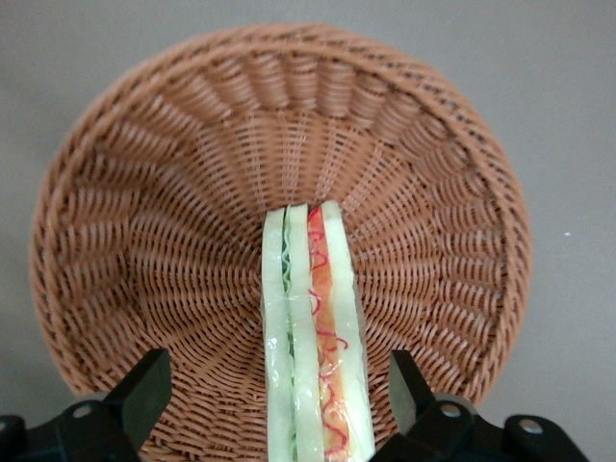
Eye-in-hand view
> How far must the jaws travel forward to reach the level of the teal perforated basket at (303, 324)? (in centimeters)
Not in the image
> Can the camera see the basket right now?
Yes
